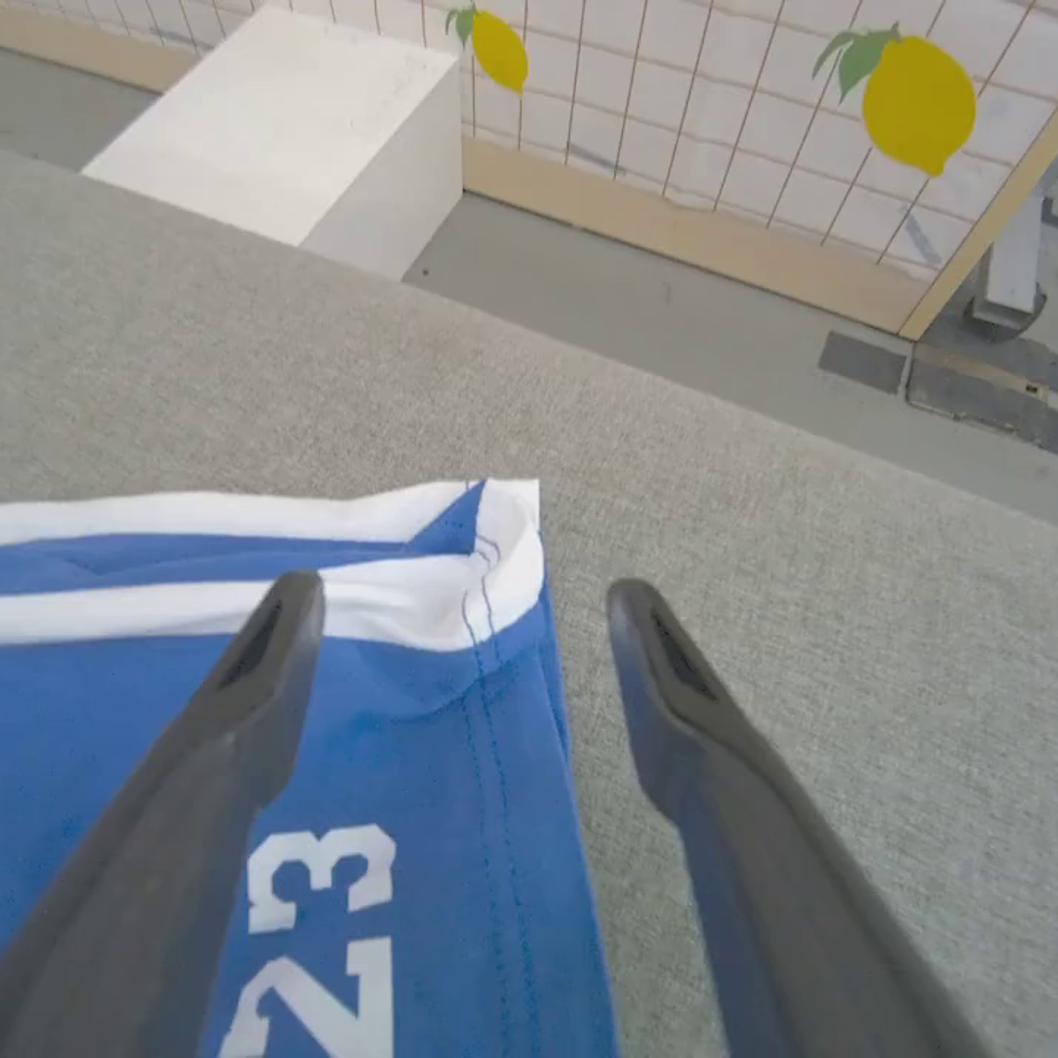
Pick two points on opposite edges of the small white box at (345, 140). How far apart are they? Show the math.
Actual span: about 27.6 cm
Endpoints: (177, 85), (460, 179)
Span in the image = sqrt((460 - 177)^2 + (179 - 85)^2) = 298 px
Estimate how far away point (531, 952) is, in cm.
12.4
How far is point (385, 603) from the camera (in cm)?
16.0
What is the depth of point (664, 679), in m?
0.093
